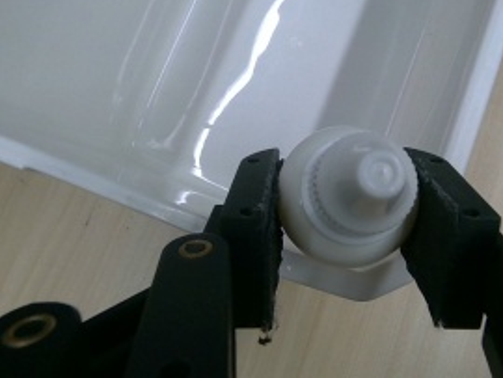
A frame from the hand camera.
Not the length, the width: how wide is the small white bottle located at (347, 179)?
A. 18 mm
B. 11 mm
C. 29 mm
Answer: C
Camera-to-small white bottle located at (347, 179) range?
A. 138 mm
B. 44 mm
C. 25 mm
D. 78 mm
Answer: D
